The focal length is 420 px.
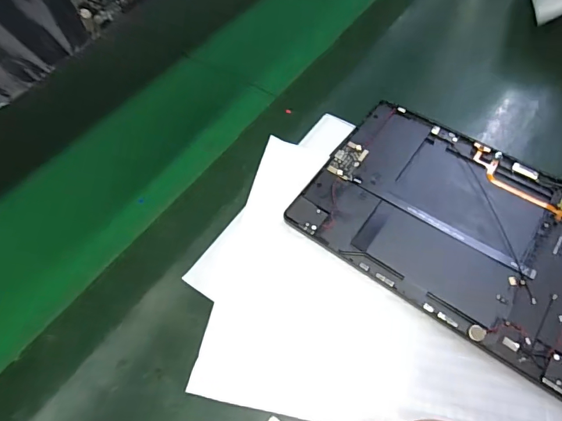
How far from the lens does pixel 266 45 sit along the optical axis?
1.521ft

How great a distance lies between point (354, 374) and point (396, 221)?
117mm

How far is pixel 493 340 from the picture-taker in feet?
0.89

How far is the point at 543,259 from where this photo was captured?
0.951ft

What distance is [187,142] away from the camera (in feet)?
1.33

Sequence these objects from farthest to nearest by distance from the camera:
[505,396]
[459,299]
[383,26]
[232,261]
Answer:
[383,26] → [232,261] → [459,299] → [505,396]

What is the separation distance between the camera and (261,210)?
0.34 metres

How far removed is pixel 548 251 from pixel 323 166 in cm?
18.5

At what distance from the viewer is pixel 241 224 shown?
0.34 meters

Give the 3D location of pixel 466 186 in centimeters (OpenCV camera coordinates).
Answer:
(15.2, -1.9, 32.6)

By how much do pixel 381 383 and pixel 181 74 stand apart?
353 mm

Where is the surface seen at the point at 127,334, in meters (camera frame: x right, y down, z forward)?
(-0.104, 0.083, 0.313)

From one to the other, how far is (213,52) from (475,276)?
0.36m

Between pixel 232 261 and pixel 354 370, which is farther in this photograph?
pixel 232 261

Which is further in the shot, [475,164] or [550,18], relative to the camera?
[550,18]

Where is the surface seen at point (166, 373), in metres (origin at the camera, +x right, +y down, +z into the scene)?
(-0.073, 0.105, 0.299)

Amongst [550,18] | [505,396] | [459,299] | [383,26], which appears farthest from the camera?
[383,26]

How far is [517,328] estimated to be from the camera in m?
0.27

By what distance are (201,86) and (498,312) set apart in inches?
13.58

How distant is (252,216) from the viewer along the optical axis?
1.100 ft

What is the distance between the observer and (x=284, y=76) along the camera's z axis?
434mm

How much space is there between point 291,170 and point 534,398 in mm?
229

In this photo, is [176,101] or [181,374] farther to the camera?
[176,101]
